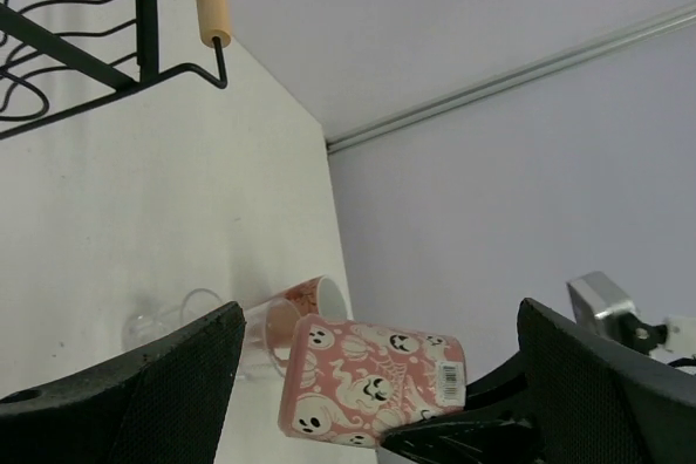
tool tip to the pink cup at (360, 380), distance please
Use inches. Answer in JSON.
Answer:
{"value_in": 6.2}
